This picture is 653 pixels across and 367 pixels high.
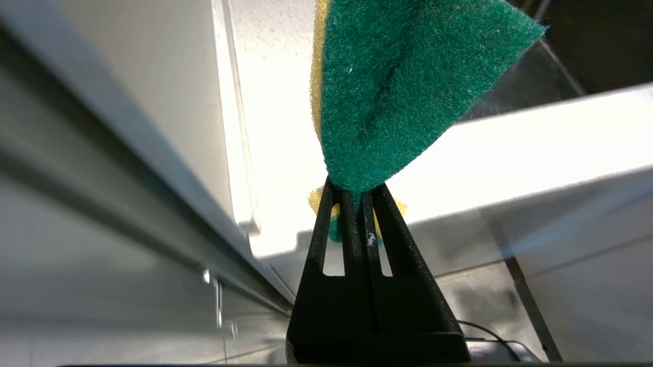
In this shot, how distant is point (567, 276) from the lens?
847 mm

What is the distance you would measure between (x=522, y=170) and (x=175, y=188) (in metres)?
0.34

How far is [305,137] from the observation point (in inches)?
15.49

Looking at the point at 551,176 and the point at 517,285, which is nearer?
the point at 551,176

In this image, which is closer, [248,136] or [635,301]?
[248,136]

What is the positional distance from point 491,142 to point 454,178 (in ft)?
0.21

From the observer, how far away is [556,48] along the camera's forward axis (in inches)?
28.31

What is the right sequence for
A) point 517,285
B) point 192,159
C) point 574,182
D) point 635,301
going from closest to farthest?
point 192,159 → point 574,182 → point 635,301 → point 517,285

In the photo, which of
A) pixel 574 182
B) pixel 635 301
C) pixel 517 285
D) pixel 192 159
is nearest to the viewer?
pixel 192 159

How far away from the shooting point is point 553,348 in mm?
978

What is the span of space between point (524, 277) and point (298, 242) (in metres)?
1.00

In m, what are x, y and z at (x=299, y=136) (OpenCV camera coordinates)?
(-0.033, -0.061, 0.394)

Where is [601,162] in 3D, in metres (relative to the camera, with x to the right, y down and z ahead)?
(0.299, -0.028, 0.360)

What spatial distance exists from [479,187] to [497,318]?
89.7 cm

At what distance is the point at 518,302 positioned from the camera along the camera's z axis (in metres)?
1.07

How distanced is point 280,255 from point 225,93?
7.48 inches

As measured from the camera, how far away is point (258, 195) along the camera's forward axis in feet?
1.18

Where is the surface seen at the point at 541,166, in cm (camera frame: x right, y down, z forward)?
(23.1, -2.3, 35.7)

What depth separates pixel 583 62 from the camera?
2.178 feet

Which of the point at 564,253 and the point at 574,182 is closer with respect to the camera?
the point at 574,182

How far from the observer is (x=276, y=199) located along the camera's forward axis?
360 millimetres

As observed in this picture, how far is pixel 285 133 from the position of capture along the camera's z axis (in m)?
0.40

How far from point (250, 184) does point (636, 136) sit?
0.44 metres
